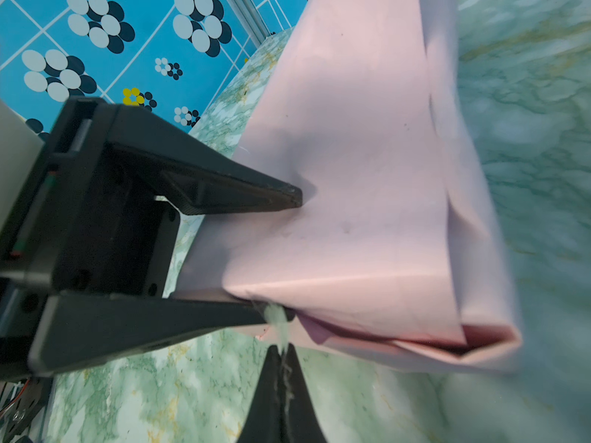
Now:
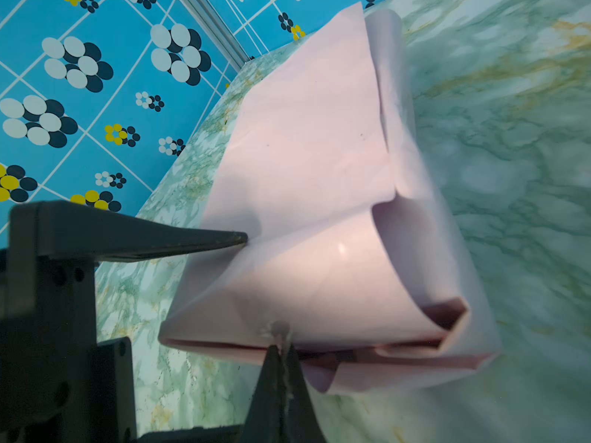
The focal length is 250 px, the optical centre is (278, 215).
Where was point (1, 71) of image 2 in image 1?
[26, 21]
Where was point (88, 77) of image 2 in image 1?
[110, 37]
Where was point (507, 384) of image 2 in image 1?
[531, 303]
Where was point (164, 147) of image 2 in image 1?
[179, 117]
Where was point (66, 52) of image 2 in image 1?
[90, 9]
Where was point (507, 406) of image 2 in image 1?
[529, 321]
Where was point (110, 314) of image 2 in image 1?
hidden
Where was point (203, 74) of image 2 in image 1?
[223, 46]
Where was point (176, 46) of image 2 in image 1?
[198, 14]
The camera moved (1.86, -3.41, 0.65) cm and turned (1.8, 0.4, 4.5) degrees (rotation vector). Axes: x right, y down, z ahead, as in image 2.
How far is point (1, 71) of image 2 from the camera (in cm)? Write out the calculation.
Same point in image 1: (26, 21)
Lens distortion: small, but non-square pixels can throw off triangulation
Estimated depth ≈ 48.1 cm
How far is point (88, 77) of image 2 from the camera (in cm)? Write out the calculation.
Same point in image 1: (110, 37)
Lens distortion: small, but non-square pixels can throw off triangulation
Estimated depth ≈ 55.1 cm
